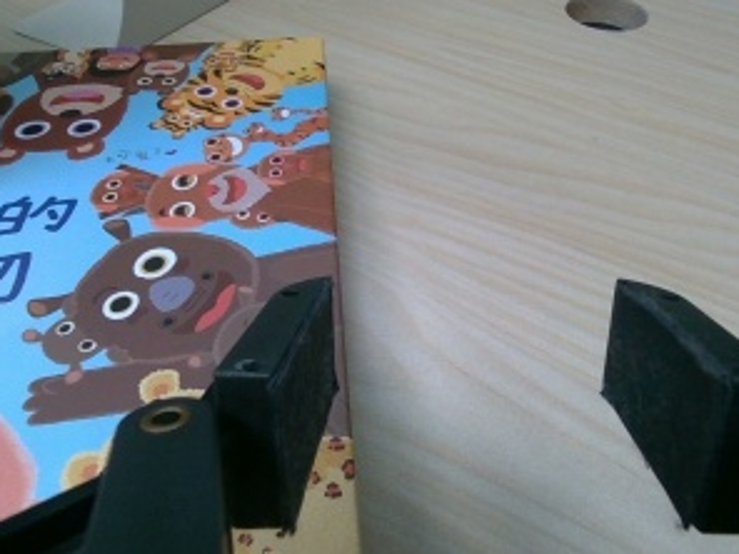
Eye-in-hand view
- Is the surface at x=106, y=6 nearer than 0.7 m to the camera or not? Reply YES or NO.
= YES.
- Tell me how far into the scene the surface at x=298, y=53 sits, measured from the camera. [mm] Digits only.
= 244
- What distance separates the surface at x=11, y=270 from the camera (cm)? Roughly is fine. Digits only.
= 16
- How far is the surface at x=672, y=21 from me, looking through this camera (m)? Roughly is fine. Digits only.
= 0.31
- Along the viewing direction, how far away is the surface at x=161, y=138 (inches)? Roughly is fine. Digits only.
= 8
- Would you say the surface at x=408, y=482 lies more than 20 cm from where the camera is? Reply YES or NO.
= NO.
